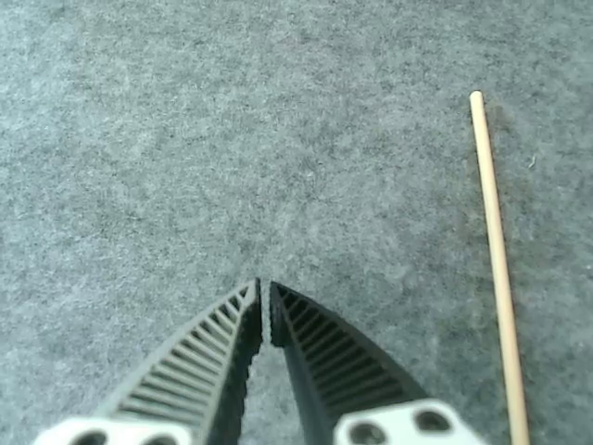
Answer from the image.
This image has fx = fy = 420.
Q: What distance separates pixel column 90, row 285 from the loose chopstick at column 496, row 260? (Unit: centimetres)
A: Best guess: 17.0 cm.
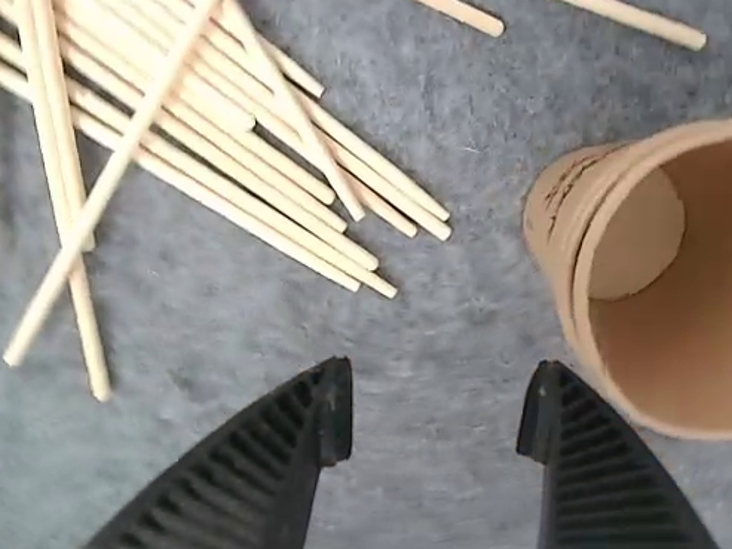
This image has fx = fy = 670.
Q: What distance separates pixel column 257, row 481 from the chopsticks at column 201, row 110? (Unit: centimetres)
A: Best guess: 16.3 cm.
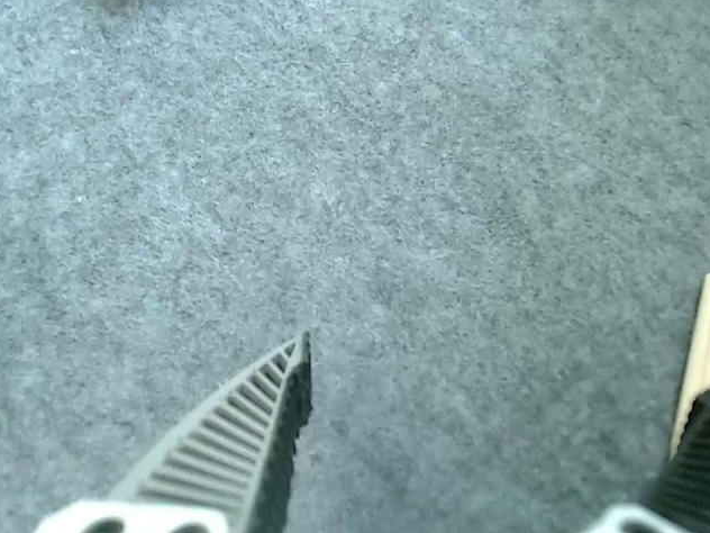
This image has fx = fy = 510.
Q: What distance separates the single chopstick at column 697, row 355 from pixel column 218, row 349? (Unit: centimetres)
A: Best guess: 17.3 cm.
